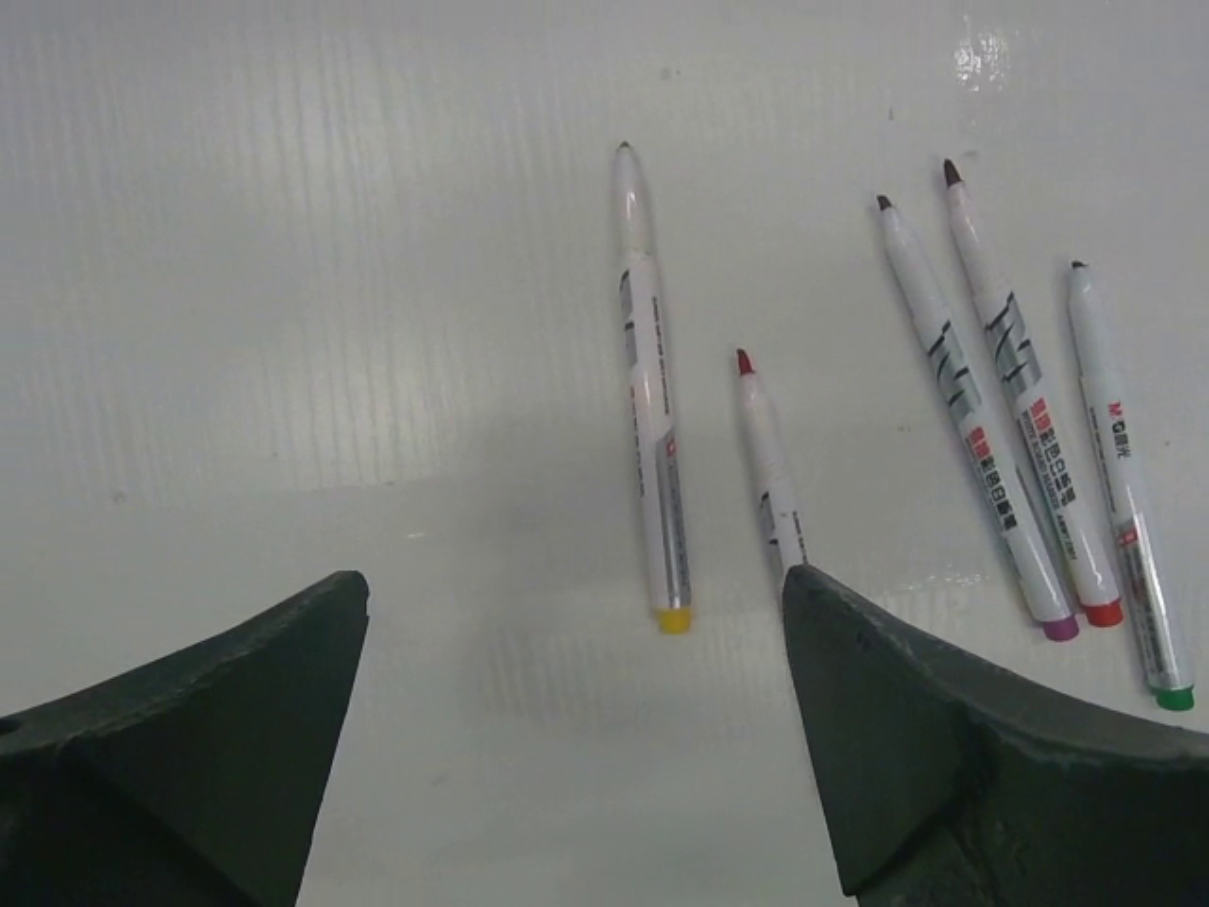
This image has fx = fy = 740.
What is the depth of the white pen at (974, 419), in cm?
20.1
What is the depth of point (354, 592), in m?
0.143
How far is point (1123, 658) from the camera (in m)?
0.210
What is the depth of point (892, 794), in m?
0.094
